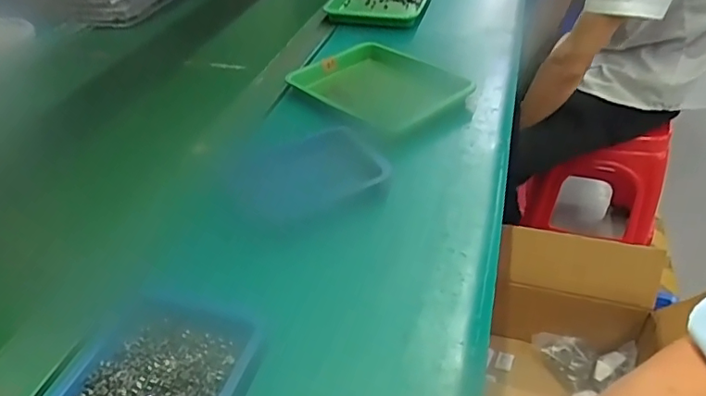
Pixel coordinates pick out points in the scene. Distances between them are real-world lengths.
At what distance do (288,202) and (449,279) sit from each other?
181 mm

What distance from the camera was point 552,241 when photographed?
3.554 feet

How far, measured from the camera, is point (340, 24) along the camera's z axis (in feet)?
2.91

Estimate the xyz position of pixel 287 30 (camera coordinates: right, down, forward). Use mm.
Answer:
(-164, -420, 1300)

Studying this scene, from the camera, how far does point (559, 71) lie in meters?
1.02

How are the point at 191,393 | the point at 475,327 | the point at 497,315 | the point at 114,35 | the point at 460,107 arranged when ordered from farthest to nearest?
the point at 497,315 → the point at 114,35 → the point at 460,107 → the point at 475,327 → the point at 191,393

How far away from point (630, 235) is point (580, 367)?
0.45 metres

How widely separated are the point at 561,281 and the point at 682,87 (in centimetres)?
47.2

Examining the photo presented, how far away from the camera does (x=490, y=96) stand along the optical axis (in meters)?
0.68

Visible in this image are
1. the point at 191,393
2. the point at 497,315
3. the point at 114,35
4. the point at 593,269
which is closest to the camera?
the point at 191,393

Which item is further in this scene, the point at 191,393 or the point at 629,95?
the point at 629,95

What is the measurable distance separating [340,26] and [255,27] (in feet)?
1.67

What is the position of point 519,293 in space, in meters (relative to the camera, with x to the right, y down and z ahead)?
(0.367, 0.212, 1.144)

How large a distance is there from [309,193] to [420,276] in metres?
0.15

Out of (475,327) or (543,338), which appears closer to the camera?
(475,327)

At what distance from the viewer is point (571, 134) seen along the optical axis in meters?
1.13

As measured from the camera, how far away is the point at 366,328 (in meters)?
0.41

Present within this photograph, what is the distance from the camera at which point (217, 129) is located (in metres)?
0.67

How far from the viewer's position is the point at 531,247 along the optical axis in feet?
3.61

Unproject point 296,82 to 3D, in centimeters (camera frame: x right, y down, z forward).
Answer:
(-7.5, -15.2, 68.4)

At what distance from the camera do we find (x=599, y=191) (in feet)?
5.34

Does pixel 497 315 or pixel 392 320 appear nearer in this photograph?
pixel 392 320

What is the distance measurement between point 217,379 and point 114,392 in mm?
69
